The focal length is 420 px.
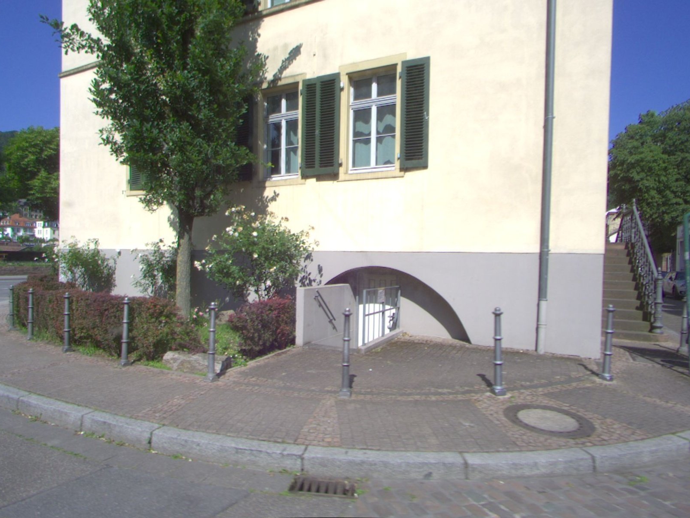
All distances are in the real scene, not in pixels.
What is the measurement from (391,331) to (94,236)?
8665mm

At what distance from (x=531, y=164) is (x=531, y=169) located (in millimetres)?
67

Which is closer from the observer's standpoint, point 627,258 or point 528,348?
point 528,348

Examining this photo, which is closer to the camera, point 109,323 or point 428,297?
point 109,323

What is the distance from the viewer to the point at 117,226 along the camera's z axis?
36.2ft

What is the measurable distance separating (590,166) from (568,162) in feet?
0.96

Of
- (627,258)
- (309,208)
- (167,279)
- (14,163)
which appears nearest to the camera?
(309,208)

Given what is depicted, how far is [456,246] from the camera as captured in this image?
7.27 metres

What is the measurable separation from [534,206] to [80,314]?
23.9 ft

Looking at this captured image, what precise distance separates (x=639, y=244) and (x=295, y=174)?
831 cm

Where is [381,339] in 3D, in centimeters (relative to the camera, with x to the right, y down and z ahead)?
(60, 129, 706)

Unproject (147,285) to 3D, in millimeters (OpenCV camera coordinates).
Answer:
(-4595, 591, 9657)

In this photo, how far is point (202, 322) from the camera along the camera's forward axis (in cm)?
788

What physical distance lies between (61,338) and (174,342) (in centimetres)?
241

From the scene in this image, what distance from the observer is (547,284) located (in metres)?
6.58

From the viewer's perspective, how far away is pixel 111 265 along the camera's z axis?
11122mm

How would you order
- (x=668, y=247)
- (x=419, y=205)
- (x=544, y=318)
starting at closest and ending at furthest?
(x=544, y=318)
(x=419, y=205)
(x=668, y=247)

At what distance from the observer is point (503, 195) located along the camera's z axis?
22.9 feet

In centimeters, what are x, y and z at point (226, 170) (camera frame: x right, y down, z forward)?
(-213, -153, 756)

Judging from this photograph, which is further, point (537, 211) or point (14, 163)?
point (14, 163)

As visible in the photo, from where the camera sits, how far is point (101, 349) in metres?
6.58

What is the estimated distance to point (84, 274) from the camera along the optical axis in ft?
35.7

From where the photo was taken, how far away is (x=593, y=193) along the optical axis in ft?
21.1
